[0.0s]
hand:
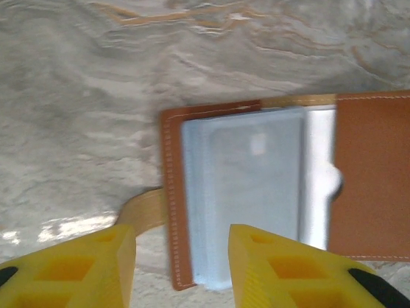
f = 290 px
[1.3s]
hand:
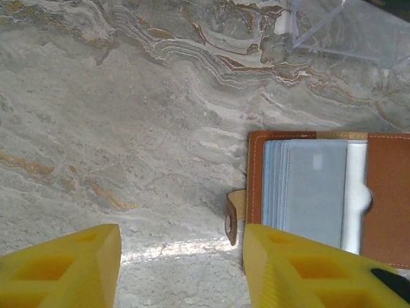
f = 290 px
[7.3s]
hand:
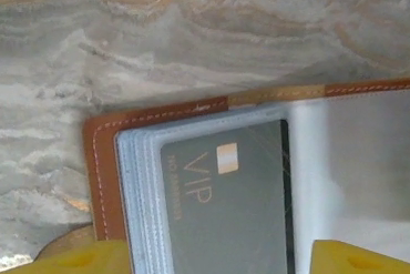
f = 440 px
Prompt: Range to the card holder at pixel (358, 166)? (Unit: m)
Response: 0.191 m

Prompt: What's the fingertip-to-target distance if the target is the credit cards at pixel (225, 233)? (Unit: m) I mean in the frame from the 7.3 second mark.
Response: 0.080 m

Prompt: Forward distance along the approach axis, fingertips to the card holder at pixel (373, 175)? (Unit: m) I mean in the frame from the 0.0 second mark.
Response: 0.072 m

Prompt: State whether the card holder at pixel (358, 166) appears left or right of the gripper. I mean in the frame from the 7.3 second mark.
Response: Right

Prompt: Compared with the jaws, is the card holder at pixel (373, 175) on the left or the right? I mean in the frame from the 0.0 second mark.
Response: Right

